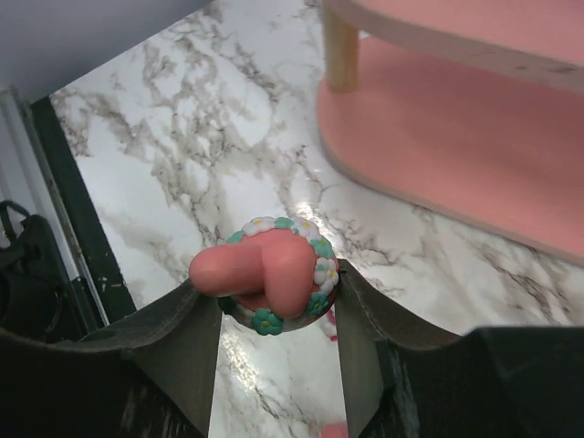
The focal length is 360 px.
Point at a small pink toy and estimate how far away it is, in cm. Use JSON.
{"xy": [272, 277], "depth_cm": 10.7}
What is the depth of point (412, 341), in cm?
6.6
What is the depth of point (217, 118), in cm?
39.3
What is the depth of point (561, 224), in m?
0.281
